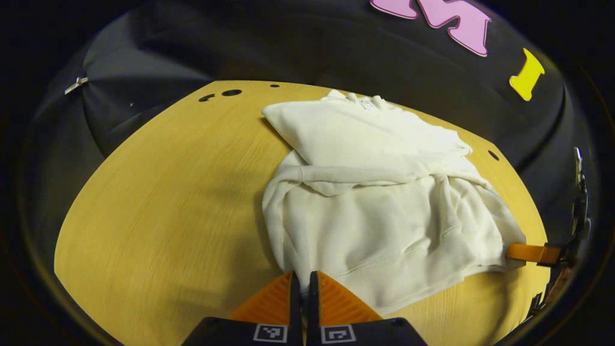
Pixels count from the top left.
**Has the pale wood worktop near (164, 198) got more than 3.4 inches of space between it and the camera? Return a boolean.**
true

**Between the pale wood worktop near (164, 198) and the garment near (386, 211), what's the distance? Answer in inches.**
10.7 inches

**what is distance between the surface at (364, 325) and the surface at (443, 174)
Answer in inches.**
10.9 inches

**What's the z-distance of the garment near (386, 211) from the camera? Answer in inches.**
7.5 inches

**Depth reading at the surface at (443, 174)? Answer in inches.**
9.7 inches

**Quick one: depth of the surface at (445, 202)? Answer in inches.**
7.8 inches

